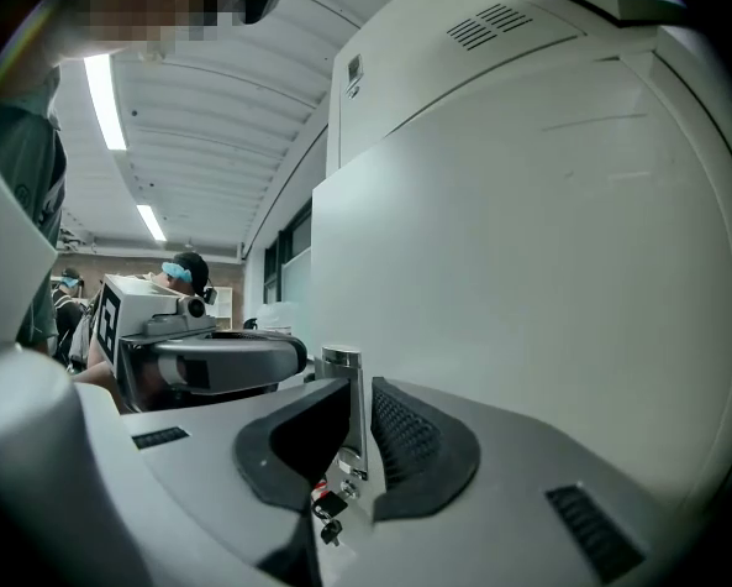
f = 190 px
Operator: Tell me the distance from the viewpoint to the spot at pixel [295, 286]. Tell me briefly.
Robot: The spot at pixel [295, 286] sits 2234 millimetres from the camera.
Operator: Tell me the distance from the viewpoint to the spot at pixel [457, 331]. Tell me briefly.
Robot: The spot at pixel [457, 331] sits 94 millimetres from the camera.
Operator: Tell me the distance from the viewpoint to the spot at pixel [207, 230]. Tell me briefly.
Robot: The spot at pixel [207, 230] sits 2737 millimetres from the camera.
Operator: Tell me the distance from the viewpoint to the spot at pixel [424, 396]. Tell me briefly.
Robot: The spot at pixel [424, 396] sits 82 millimetres from the camera.
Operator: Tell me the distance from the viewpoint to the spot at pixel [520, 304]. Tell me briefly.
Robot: The spot at pixel [520, 304] sits 71 millimetres from the camera.
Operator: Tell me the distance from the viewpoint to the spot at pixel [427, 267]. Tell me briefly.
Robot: The spot at pixel [427, 267] sits 107 millimetres from the camera.
